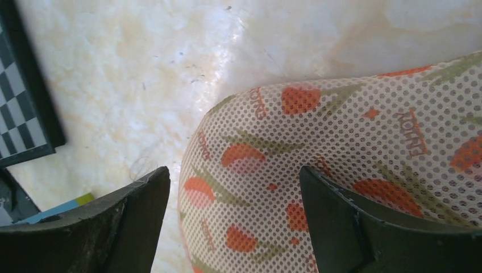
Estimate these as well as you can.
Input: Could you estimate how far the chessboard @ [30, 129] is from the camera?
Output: 33.0 cm
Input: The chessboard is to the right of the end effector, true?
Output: nope
